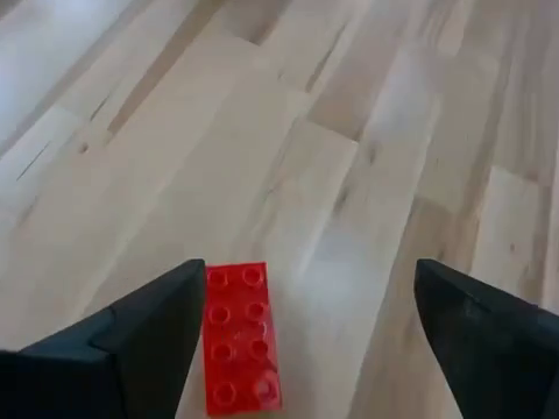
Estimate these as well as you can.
(1) I want to know how far the red brick seen at (240, 338) is from the camera. (Unit: m) No need to be exact.
Solution: 0.17
(2) Distance of the spot at pixel (198, 300) from the lens? (Unit: m) No need to be exact.
Solution: 0.10
